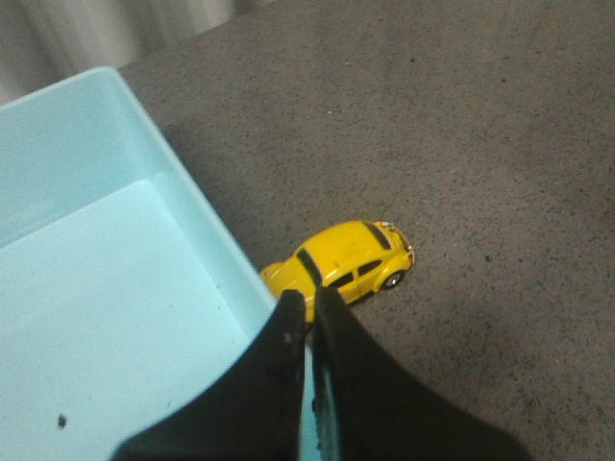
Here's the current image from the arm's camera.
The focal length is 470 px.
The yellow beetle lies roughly 0.18 meters from the fingertips.
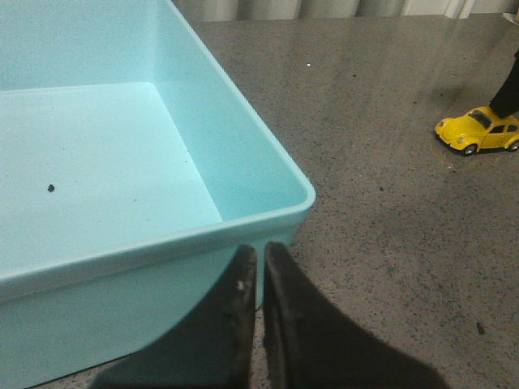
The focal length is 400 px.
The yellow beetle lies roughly 0.40 meters from the fingertips.
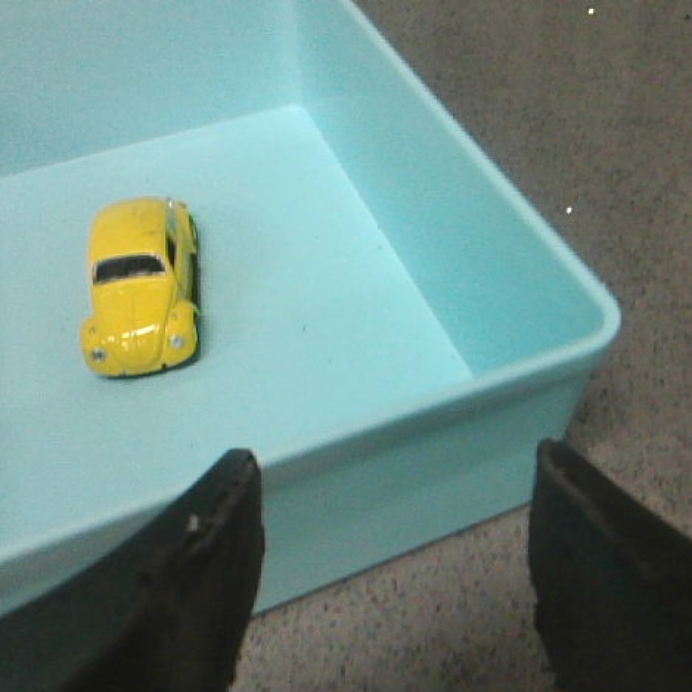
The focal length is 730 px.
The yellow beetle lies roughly 0.21 meters from the fingertips.
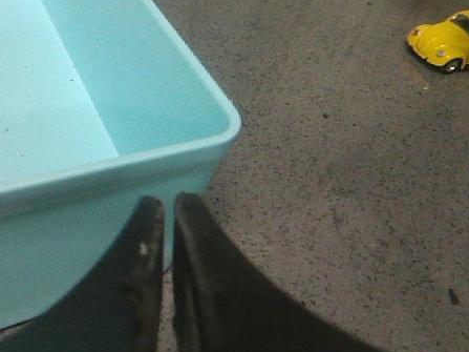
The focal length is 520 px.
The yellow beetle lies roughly 0.41 meters from the fingertips.
